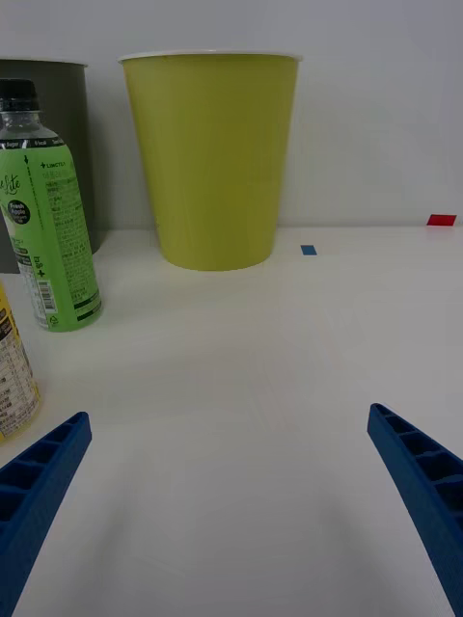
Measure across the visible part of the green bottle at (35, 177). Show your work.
True size ≈ 20.2 cm
Edges: (16, 79), (66, 329)
Apparent size = √((66 − 16)² + (329 − 79)²) = 255 px
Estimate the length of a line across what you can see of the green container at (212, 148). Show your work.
True size ≈ 22.6 cm
Edges: (206, 269), (210, 51)
Apparent size = √((210 − 206)² + (269 − 51)²) = 218 px
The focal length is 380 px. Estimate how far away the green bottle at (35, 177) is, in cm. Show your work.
Distance = focal length × true size / apparent size = 380 × 20.2 / 255 = 30.1 cm
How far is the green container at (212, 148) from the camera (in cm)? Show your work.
Distance = focal length × true size / apparent size = 380 × 22.6 / 218 = 39.4 cm
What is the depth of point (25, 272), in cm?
32.5
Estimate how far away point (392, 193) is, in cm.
60.5
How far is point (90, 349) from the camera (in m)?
0.332
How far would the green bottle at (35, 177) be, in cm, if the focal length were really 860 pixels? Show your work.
Distance = focal length × true size / apparent size = 860 × 20.2 / 255 = 68.1 cm
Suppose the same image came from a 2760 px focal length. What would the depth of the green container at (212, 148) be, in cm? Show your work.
Distance = focal length × true size / apparent size = 2760 × 22.6 / 218 = 286.1 cm
